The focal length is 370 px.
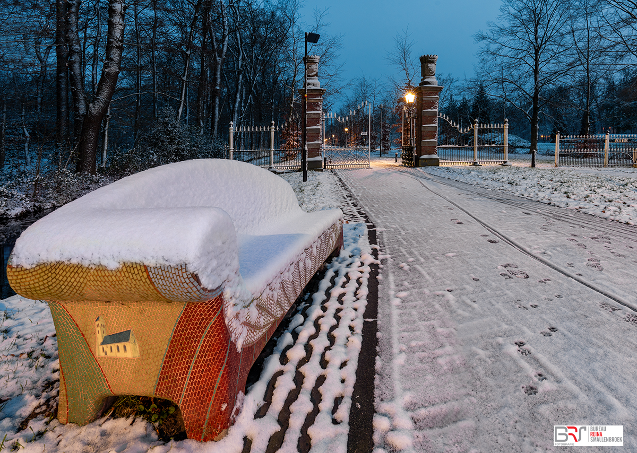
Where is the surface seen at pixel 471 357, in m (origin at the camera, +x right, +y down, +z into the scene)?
(0.94, 0.80, 2.25)

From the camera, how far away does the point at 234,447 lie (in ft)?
5.29

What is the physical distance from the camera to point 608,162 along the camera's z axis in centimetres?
1928

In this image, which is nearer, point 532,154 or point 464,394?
point 464,394

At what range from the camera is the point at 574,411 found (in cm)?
176

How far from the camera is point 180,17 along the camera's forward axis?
18531 millimetres

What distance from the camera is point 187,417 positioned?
1.66m

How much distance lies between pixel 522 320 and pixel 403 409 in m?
1.38

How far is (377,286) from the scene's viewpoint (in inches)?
141

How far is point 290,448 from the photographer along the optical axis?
1.63 m

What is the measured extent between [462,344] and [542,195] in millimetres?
7965

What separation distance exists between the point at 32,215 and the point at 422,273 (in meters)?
9.83

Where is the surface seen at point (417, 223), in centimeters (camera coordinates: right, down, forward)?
(169, -6, 629)

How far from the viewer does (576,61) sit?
23.2 m

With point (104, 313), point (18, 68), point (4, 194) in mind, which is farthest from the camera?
point (18, 68)

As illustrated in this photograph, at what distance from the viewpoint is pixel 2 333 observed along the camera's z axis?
2.78 meters

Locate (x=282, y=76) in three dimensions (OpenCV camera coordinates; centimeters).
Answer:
(-311, -1305, 3191)

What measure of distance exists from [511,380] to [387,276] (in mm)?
1903

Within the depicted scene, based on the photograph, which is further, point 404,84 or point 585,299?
point 404,84

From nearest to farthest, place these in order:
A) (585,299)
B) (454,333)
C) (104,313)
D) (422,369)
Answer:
(104,313)
(422,369)
(454,333)
(585,299)

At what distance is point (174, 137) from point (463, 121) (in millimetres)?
42244

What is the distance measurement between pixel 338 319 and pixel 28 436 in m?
1.94

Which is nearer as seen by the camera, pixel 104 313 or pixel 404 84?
pixel 104 313
